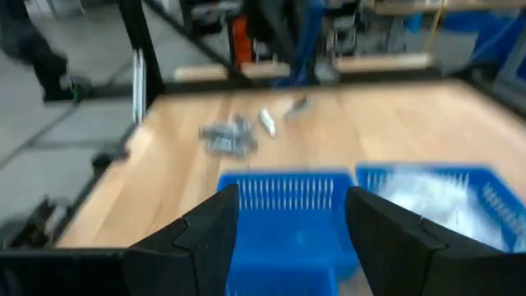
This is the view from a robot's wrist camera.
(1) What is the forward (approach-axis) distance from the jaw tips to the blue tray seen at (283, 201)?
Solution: Approx. 19 cm
